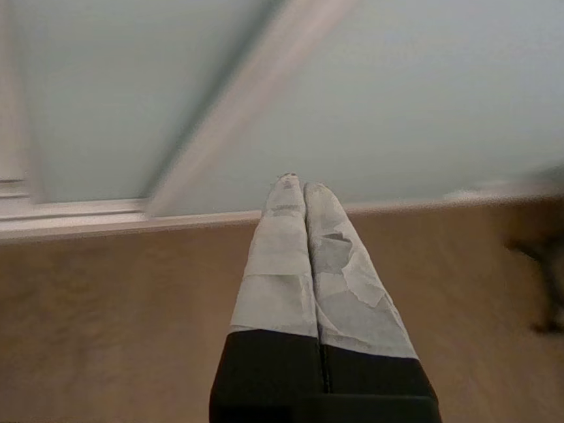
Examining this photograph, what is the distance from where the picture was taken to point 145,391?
82.5 centimetres

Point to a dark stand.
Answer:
[551, 280]

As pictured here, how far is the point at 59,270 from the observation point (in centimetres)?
80.5

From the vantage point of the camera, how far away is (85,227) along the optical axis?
0.773 meters

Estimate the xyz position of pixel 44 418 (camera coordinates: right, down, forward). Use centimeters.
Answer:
(-42.8, 37.1, 72.6)

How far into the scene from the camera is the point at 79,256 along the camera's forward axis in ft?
2.733

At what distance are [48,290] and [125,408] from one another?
27.3 cm

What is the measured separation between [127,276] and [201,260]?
16.7cm

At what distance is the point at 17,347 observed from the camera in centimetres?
73.7

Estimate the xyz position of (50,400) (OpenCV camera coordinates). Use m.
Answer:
(-0.423, 0.345, 0.741)

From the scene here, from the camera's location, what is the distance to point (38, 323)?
2.504ft

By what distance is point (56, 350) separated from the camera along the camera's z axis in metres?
0.767

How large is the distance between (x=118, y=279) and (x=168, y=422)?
304 mm

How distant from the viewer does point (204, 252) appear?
95.0 cm

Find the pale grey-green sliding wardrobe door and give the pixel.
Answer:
(430, 75)

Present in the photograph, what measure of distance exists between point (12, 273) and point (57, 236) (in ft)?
0.341
